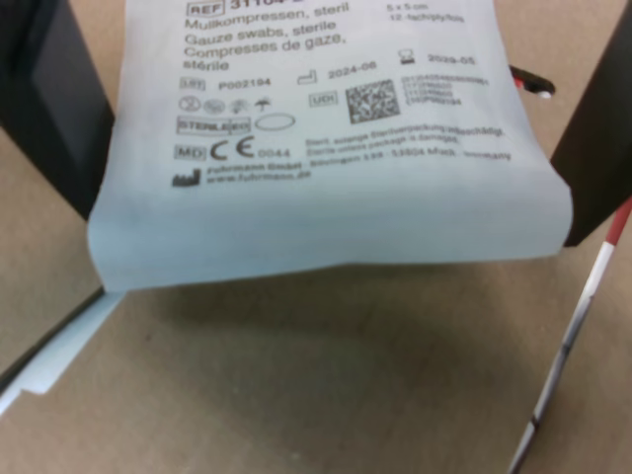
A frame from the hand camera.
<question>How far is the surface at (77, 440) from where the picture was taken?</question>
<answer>10.1 cm</answer>
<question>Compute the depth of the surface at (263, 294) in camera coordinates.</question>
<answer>11.3 cm</answer>
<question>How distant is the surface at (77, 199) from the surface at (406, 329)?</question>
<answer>6.1 cm</answer>
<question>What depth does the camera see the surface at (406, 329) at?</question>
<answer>11.0 cm</answer>
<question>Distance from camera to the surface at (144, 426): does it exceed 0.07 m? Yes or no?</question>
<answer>yes</answer>
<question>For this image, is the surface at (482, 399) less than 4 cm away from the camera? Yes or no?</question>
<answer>no</answer>
